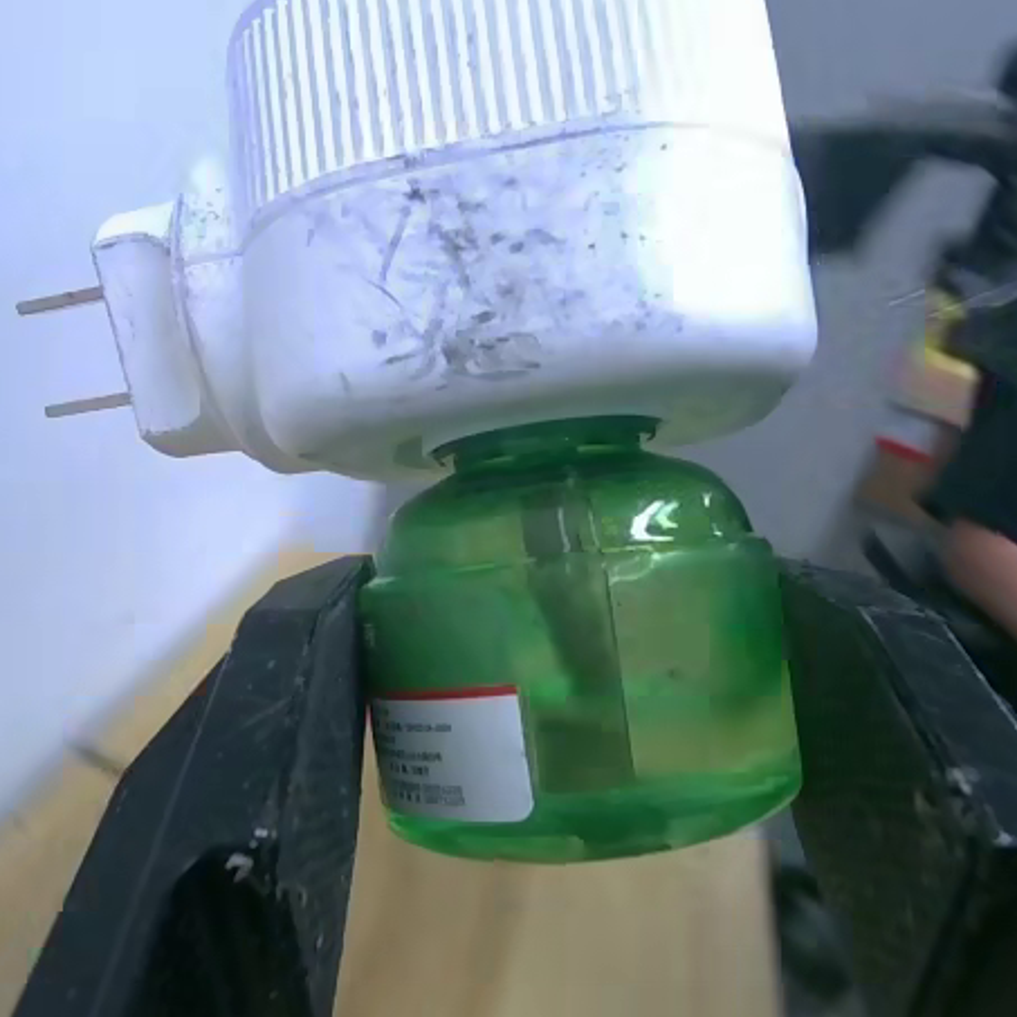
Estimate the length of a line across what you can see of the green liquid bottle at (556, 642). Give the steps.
Real size ≈ 3.9 cm
Opposite edges: (367, 668), (781, 613)
Size in the image = √((781 − 367)² + (668 − 613)²) = 418 px
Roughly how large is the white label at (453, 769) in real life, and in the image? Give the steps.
Real size ≈ 1.2 cm
Opposite edges: (447, 692), (458, 819)
Size in the image = √((458 − 447)² + (819 − 692)²) = 127 px
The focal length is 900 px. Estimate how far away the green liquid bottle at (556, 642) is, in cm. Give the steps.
Depth = focal length × real size ÷ size in the image = 900 × 3.9 ÷ 418 = 8.4 cm
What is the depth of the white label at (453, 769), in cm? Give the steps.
Depth = focal length × real size ÷ size in the image = 900 × 1.2 ÷ 127 = 8.5 cm
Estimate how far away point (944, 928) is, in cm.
6.1
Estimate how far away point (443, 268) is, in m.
0.07
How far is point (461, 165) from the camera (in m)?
0.07
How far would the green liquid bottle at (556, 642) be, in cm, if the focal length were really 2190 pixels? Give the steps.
Depth = focal length × real size ÷ size in the image = 2190 × 3.9 ÷ 418 = 20.4 cm
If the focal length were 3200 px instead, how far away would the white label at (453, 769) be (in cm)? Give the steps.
Depth = focal length × real size ÷ size in the image = 3200 × 1.2 ÷ 127 = 30.2 cm
